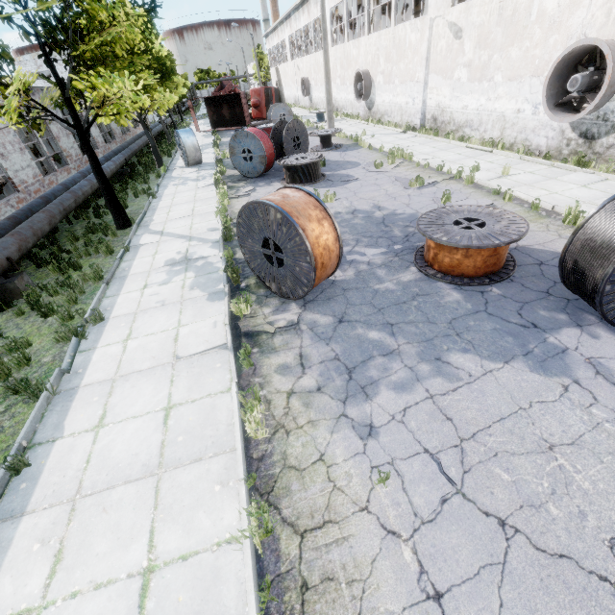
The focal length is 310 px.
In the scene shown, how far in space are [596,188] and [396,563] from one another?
1155 cm

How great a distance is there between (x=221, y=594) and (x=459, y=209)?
7.68 m

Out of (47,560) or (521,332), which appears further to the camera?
(521,332)

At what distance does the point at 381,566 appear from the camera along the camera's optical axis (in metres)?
2.90

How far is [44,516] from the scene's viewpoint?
3.64m

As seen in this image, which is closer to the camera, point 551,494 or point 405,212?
point 551,494

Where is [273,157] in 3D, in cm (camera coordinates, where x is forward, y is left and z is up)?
(1481, 164, 724)

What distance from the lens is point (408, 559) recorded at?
9.56 ft

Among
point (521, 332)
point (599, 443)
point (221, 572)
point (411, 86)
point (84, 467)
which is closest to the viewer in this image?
point (221, 572)

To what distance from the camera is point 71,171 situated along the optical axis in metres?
18.8

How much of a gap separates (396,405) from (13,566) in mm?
4663

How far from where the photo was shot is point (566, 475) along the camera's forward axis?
10.9 feet

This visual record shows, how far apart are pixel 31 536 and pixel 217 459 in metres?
2.13

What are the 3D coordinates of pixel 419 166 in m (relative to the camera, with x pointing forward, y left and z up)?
(13.21, -4.81, 6.05)

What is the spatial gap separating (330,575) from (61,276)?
9546mm

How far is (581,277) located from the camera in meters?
4.61

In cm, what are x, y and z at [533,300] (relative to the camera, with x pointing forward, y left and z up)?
(558, -411, 13)

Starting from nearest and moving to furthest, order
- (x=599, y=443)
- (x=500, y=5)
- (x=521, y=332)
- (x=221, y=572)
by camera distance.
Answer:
(x=221, y=572) < (x=599, y=443) < (x=521, y=332) < (x=500, y=5)

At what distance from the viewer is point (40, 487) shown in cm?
393

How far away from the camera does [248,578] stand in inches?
112

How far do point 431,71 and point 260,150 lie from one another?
10.9 metres

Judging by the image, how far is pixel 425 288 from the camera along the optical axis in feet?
20.5

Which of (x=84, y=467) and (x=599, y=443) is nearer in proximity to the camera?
(x=599, y=443)
